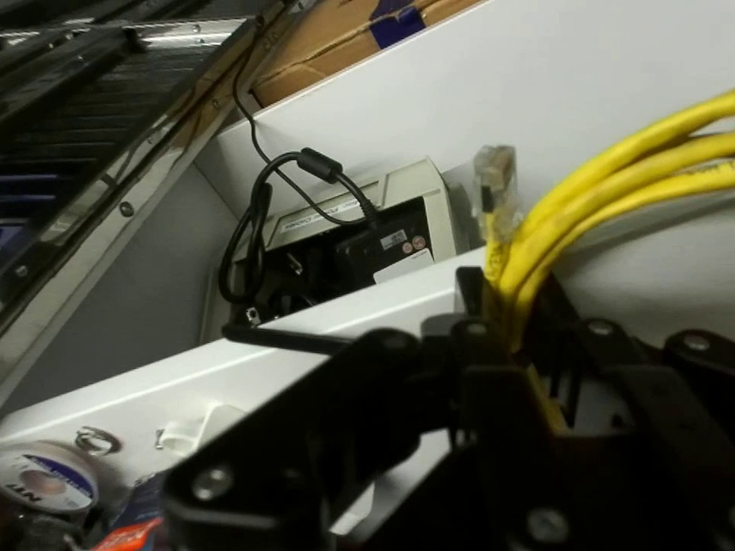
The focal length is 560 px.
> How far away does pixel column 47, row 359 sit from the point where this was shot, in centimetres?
32.3 centimetres.
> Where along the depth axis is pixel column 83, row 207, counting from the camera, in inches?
14.0 inches.
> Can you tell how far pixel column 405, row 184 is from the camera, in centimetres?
46.9 centimetres.
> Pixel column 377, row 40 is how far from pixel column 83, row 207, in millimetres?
369 millimetres.
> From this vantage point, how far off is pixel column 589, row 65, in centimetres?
46.5 centimetres.
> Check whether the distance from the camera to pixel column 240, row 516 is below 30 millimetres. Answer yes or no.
No.
